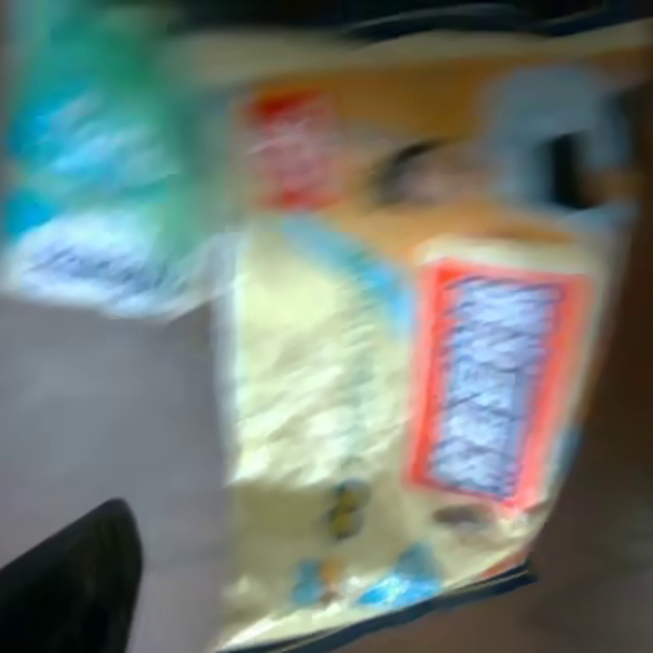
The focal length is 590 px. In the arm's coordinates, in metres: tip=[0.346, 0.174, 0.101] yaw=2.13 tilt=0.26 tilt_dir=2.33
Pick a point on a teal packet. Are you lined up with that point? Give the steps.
Teal packet: at (111, 220)
Where the gripper would land: (310, 309)
Gap right in the picture ≈ -0.048 m
Gap up in the picture ≈ 0.040 m
Picture right, in the arm's axes = (cos(yaw), sin(yaw)) = (cos(2.13), sin(2.13)) = (-0.531, 0.848)
Picture up, in the arm's axes = (-sin(yaw), cos(yaw)) = (-0.848, -0.531)
Move = gap right * picture right + gap up * picture up = -0.048 * (-0.531, 0.848) + 0.040 * (-0.848, -0.531) = (-0.008, -0.062) m
Goal = tip + move = (0.346, 0.174) + (-0.008, -0.062) = (0.338, 0.112) m
Length of the move = sqrt((-0.008)^2 + (-0.062)^2) = 0.063 m
Lined up (within 0.02 m)? 0.063 >= 0.02, so no
